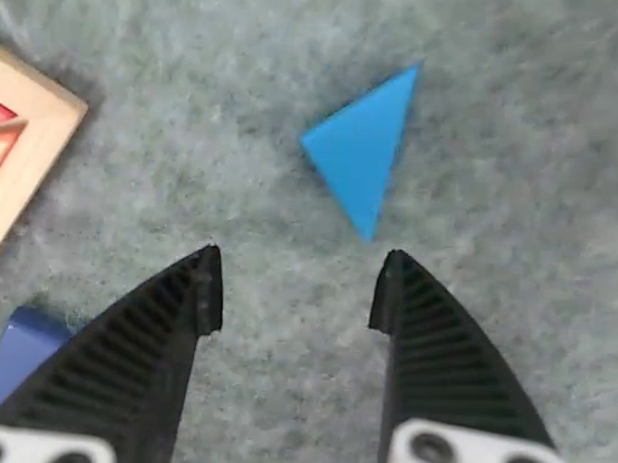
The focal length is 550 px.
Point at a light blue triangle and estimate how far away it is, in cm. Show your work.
Position in the image: (362, 146)
Endpoints: (312, 129), (395, 153)
Apparent size = √((395 - 312)² + (153 - 129)²) = 86 px
Actual size ≈ 2.3 cm
Depth = focal length × actual size / apparent size = 550 × 2.3 / 86 = 14.7 cm
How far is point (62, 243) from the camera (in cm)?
15.4
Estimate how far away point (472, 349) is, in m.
0.094
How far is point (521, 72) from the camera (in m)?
0.147
